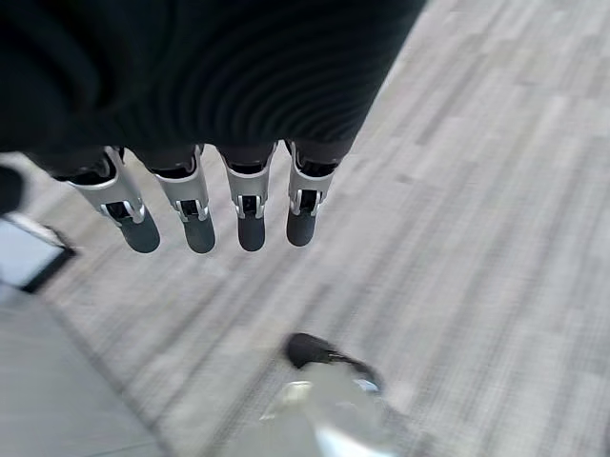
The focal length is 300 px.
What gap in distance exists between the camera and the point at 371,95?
0.064 metres

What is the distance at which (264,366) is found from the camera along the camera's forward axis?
553 millimetres

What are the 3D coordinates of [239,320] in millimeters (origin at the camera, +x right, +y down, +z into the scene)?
(-100, 152, 592)

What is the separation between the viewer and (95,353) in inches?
23.46

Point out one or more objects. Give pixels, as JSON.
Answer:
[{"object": "floor", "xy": [476, 191]}]

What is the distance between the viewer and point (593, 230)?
22.34 inches

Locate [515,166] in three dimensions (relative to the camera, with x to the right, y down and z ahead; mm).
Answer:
(483, -166, 649)

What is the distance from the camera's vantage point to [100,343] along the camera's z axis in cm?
60.6

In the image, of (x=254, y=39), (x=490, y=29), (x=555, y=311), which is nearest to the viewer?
(x=254, y=39)

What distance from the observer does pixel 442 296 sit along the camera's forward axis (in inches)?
21.88

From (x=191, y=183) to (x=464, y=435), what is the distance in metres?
0.591

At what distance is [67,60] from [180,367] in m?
0.612

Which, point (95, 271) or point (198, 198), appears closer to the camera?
point (198, 198)

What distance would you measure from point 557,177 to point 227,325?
2.429ft

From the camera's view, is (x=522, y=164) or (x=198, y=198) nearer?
(x=198, y=198)

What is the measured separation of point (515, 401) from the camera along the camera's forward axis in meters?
0.487

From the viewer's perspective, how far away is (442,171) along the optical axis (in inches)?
26.01

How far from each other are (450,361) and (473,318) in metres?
0.086
